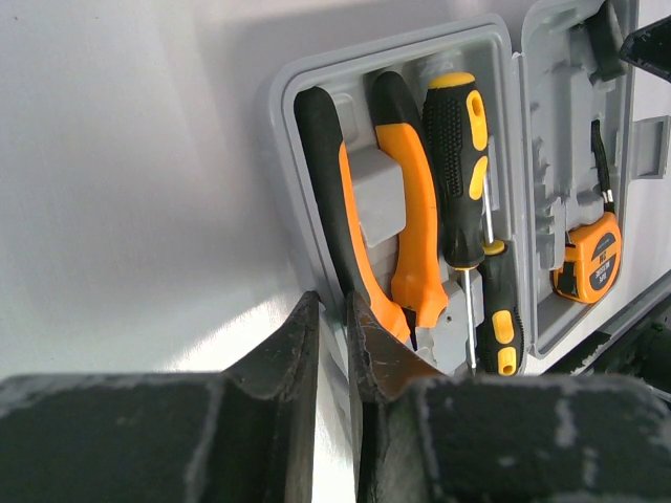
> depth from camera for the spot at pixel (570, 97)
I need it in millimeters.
I'd estimate 226 mm.
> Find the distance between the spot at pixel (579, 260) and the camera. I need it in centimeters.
The depth is 26 cm.
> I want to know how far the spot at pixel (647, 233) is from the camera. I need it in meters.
Maybe 0.39 m.
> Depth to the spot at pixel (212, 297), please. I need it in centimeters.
14 cm.
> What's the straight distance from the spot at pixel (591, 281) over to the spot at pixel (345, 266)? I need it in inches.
Looks like 8 in.
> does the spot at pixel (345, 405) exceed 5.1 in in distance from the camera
Yes
